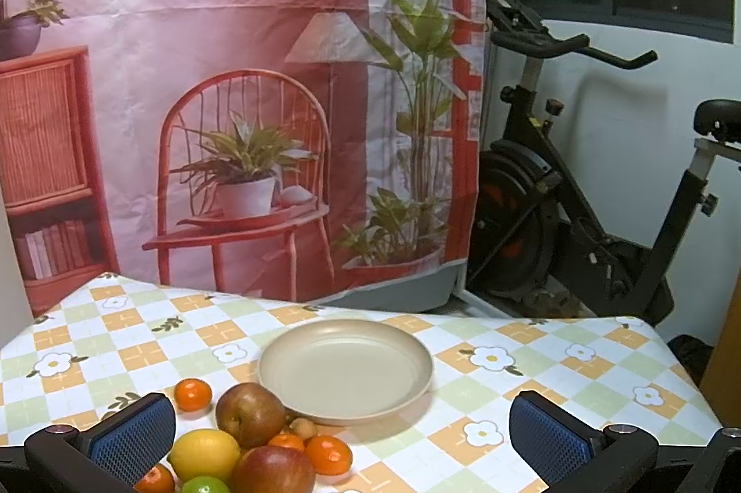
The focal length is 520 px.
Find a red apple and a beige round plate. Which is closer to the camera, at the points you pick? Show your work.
Red apple: at (271, 476), depth ≈ 38.8 cm
Beige round plate: at (332, 371), depth ≈ 60.2 cm
Compare the depths: 38.8 < 60.2
Closer: red apple
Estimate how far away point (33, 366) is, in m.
0.595
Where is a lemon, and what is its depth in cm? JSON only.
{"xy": [202, 451], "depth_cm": 41.8}
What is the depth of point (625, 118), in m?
1.383
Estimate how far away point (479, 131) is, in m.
1.451
